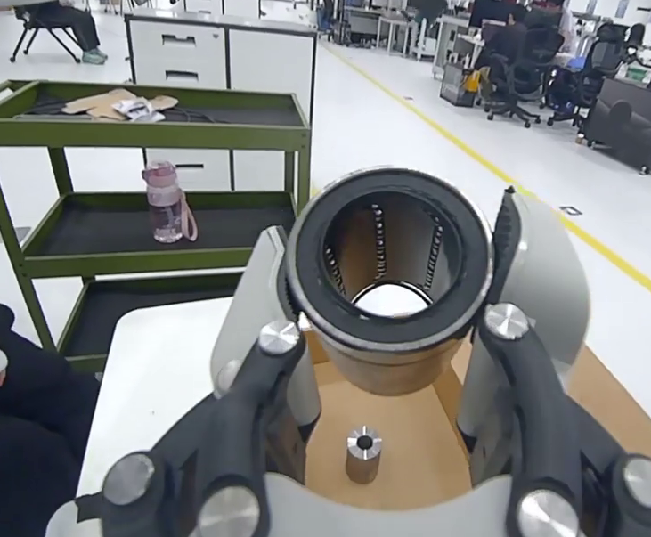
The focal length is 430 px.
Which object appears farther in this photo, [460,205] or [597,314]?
[597,314]

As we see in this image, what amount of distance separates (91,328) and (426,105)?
350.3cm

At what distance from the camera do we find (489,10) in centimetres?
372.9

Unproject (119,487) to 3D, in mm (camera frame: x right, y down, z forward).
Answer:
(-32, 34, 76)

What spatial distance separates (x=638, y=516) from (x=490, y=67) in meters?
4.31

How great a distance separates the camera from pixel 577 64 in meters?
3.70

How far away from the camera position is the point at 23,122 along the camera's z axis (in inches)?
34.50

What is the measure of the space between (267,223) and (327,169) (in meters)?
1.40

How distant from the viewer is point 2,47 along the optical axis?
4.32m

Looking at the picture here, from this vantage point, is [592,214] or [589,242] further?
[592,214]

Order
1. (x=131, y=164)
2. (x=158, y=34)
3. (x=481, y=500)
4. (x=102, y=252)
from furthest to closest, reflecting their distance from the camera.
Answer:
1. (x=131, y=164)
2. (x=158, y=34)
3. (x=102, y=252)
4. (x=481, y=500)

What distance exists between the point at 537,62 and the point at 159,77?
328.3cm

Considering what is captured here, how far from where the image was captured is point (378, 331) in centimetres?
10.0

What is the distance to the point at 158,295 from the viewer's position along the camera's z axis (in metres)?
1.47

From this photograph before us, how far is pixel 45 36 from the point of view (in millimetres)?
4480

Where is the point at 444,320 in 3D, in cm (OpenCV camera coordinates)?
(2.7, 1.2, 9.8)

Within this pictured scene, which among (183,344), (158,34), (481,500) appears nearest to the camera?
(481,500)

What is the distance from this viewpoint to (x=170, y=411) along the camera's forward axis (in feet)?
1.93

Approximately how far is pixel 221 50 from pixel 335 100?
7.383 feet

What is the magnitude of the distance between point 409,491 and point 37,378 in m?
0.60

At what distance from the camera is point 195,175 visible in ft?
6.95

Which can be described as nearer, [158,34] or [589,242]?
[158,34]

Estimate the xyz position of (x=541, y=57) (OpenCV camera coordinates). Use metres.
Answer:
(1.930, -1.944, 3.445)
